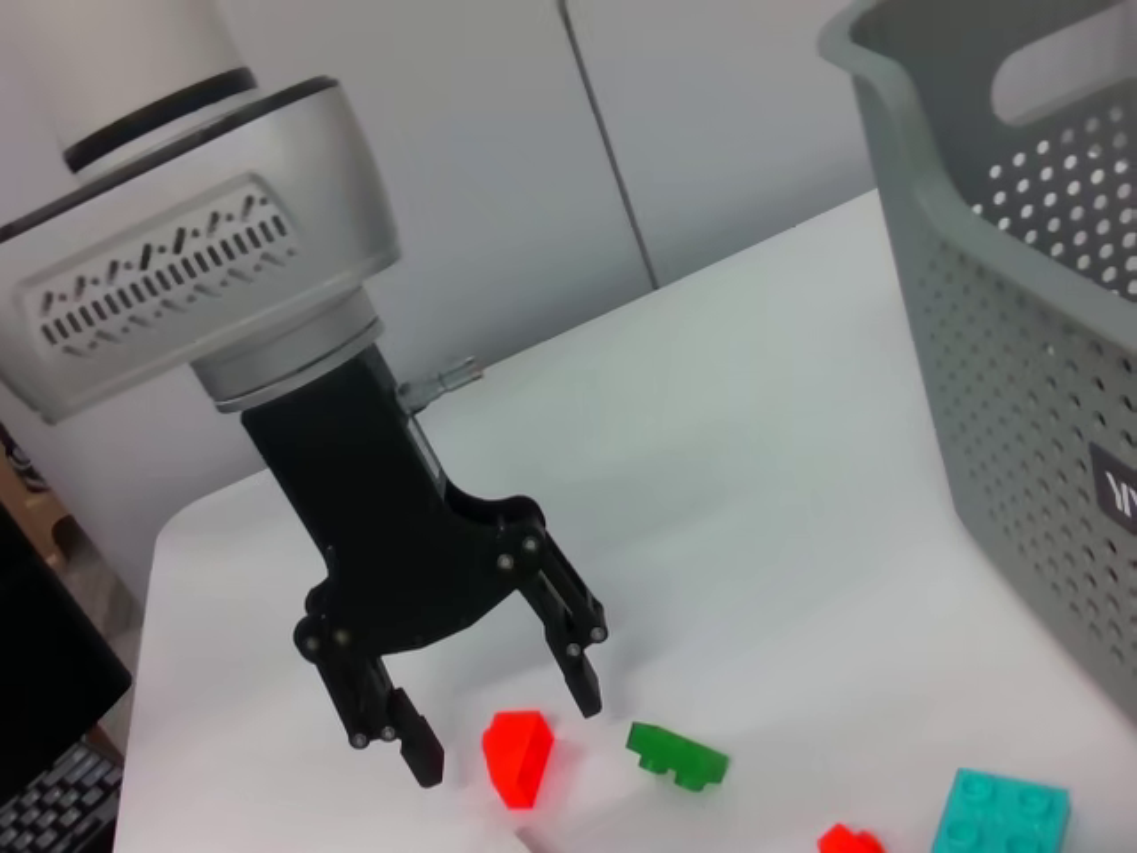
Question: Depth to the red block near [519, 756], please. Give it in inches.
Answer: ~15.1 in

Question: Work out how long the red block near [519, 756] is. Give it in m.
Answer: ~0.034 m

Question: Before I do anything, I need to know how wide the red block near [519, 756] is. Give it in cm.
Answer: ~2.4 cm

